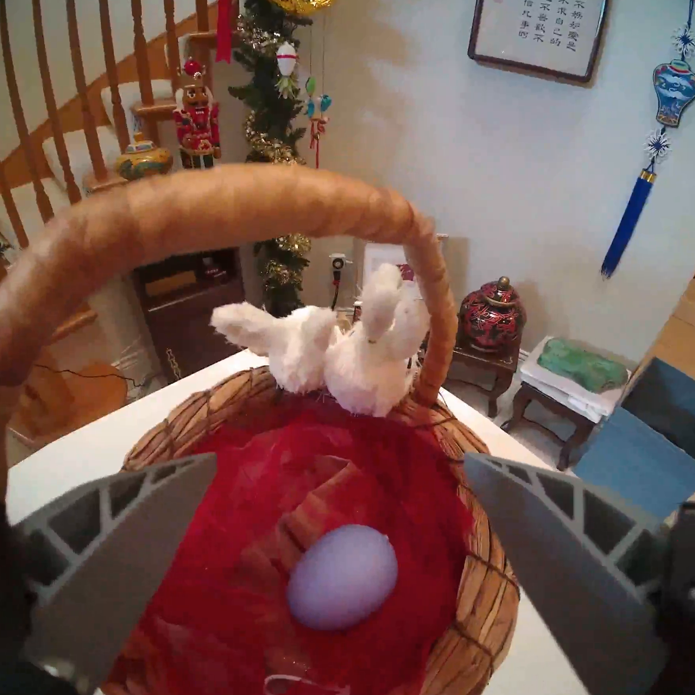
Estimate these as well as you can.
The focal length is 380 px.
The lavender easter egg seen at column 342, row 576 has a width of 5.3 cm.
From the viewpoint of this photo, the blue square box seen at column 652, row 459 is 97.7 cm away.
The lavender easter egg seen at column 342, row 576 has a depth from the camera of 15.5 cm.
